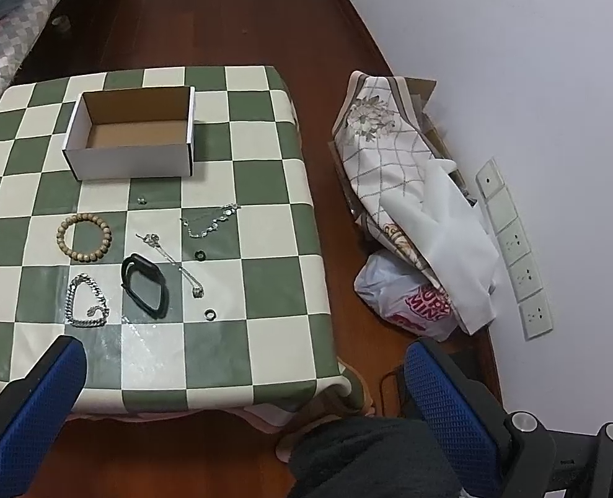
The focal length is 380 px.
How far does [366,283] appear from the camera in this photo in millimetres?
948

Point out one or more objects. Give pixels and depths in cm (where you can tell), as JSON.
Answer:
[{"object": "open white cardboard box", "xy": [131, 136], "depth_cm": 53.8}, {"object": "wooden bead bracelet", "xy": [84, 235]}, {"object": "green-and-cream checkered table", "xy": [261, 256], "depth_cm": 49.6}, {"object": "black band", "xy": [144, 285]}, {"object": "silver chain bracelet", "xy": [87, 300]}]

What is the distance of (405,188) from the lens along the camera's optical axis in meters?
0.890

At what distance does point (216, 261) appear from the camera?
480 millimetres

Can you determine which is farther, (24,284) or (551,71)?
(551,71)

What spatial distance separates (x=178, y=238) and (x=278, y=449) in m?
0.546

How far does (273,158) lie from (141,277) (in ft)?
0.876

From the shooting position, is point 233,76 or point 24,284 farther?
point 233,76

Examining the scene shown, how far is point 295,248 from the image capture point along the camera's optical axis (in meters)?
0.512

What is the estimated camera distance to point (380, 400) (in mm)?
886

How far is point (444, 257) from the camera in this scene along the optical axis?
29.80 inches

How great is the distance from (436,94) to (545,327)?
0.755 m

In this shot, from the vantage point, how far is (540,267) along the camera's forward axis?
754mm

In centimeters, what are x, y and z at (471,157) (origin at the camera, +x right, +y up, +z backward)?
(46.5, 24.4, -96.8)

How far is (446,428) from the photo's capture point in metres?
0.087

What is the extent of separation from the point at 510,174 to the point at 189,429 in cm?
95.4

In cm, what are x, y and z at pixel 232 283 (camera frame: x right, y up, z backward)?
(-9.3, -4.3, -47.2)

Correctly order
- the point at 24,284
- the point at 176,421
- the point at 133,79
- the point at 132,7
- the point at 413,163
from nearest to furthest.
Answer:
1. the point at 24,284
2. the point at 133,79
3. the point at 176,421
4. the point at 413,163
5. the point at 132,7
